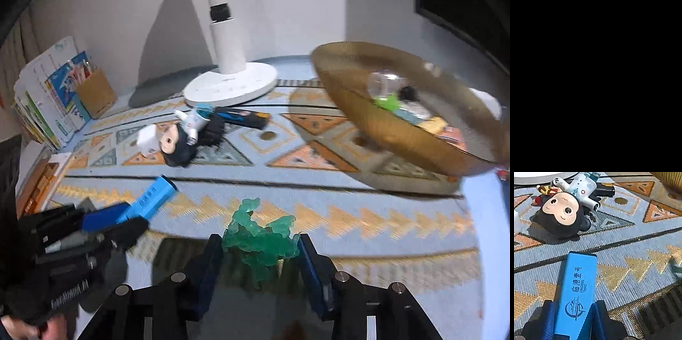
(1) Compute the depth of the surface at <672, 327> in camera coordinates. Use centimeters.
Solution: roughly 13.2 cm
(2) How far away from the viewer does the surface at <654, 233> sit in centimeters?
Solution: roughly 19.9 cm
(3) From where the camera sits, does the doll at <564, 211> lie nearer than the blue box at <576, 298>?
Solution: no
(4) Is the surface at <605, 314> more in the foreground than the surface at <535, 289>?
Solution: yes
